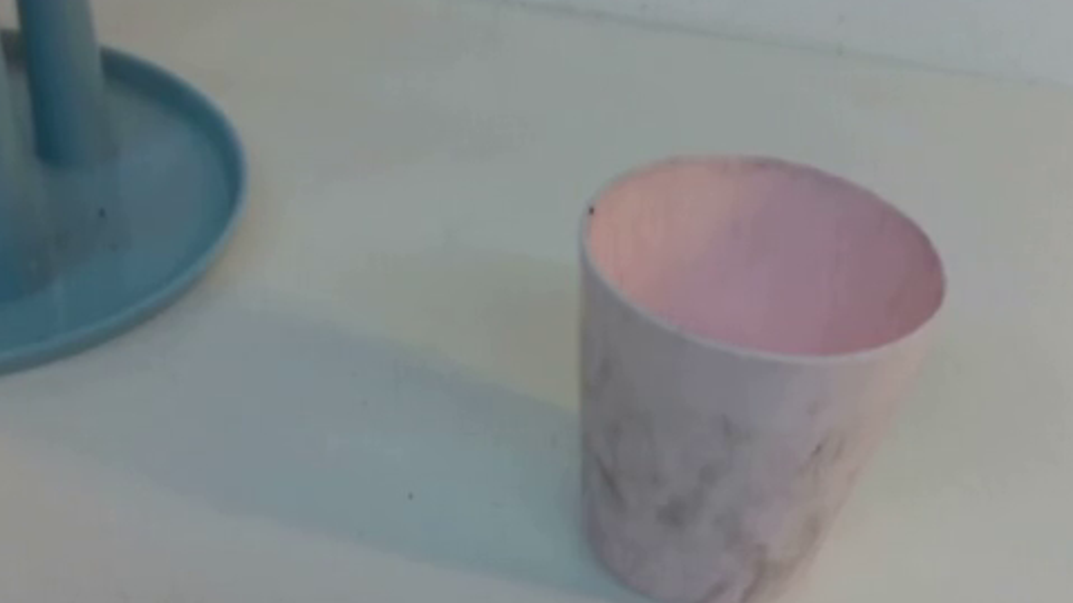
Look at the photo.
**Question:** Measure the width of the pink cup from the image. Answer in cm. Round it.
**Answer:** 7

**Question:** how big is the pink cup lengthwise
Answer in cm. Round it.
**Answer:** 10

